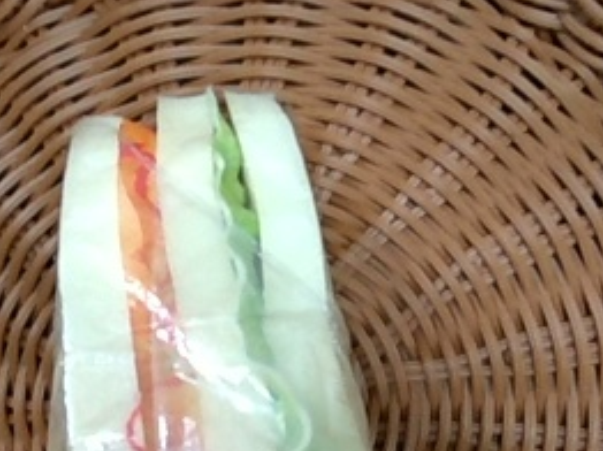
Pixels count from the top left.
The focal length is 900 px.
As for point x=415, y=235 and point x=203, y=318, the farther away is point x=415, y=235.
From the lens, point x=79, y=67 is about 22 centimetres away.
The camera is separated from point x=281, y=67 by 22 centimetres.
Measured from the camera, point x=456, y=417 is 22 centimetres away.
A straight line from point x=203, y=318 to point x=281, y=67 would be 9 centimetres long.
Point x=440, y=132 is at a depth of 22 centimetres.
